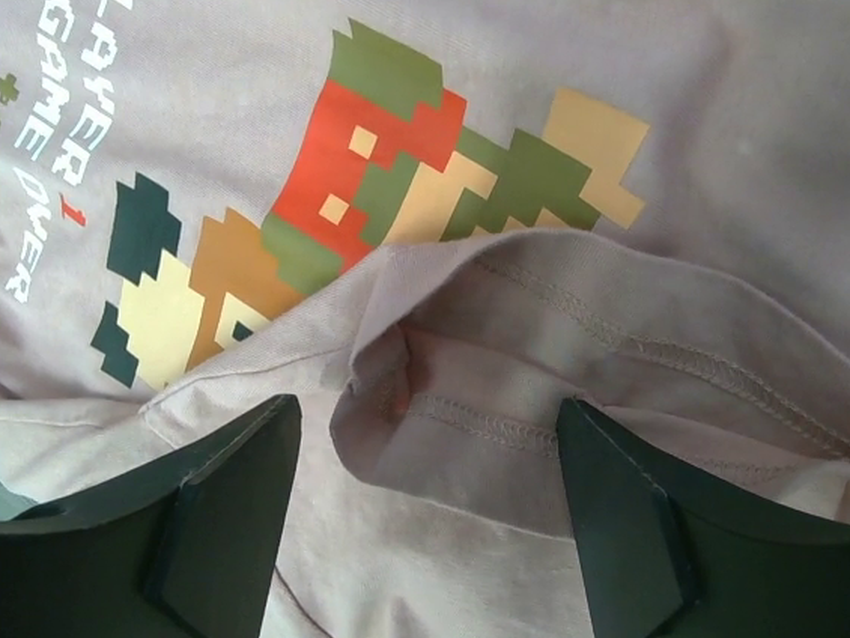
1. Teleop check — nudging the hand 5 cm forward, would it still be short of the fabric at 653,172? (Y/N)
N
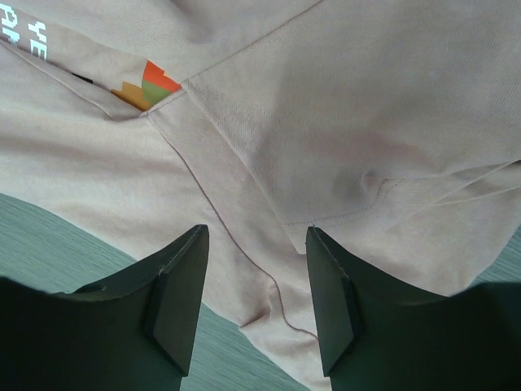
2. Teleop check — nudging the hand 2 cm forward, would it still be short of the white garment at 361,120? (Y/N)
Y
